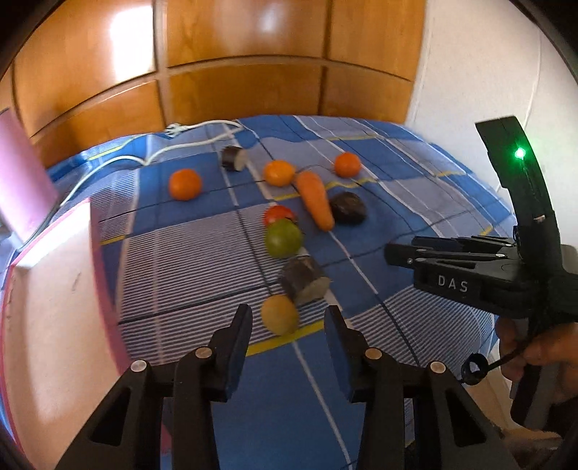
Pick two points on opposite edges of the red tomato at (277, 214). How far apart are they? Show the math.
True size ≈ 2.9 cm
Edges: (263, 216), (293, 212)
Size in pixels = √((293 - 263)² + (216 - 212)²) = 30 px
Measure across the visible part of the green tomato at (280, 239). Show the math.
True size ≈ 3.1 cm
Edges: (265, 245), (300, 232)
Size in pixels = √((300 - 265)² + (245 - 232)²) = 37 px
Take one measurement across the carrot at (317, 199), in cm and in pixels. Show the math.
True size ≈ 2.6 cm
Edges: (305, 205), (327, 195)
Size in pixels = √((327 - 305)² + (205 - 195)²) = 24 px
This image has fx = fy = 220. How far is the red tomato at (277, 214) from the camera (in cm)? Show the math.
Depth = focal length × true size / size in pixels = 220 × 2.9 / 30 = 21.3 cm
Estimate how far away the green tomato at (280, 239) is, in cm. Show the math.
Depth = focal length × true size / size in pixels = 220 × 3.1 / 37 = 18.4 cm
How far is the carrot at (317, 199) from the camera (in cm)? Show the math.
Depth = focal length × true size / size in pixels = 220 × 2.6 / 24 = 23.8 cm
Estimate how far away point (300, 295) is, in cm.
15.2
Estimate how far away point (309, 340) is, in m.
0.145
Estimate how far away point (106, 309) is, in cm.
12.0
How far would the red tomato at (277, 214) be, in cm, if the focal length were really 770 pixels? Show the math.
Depth = focal length × true size / size in pixels = 770 × 2.9 / 30 = 74.4 cm
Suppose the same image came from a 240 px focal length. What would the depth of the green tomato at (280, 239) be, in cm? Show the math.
Depth = focal length × true size / size in pixels = 240 × 3.1 / 37 = 20.1 cm
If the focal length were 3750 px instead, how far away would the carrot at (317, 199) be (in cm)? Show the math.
Depth = focal length × true size / size in pixels = 3750 × 2.6 / 24 = 406.2 cm
